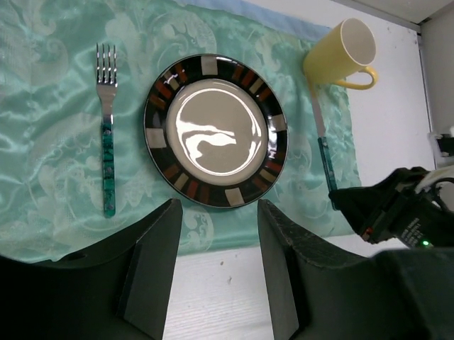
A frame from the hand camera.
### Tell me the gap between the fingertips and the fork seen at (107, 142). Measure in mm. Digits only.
242

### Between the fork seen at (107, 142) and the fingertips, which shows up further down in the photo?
the fingertips

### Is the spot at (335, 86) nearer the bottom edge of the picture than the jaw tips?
no

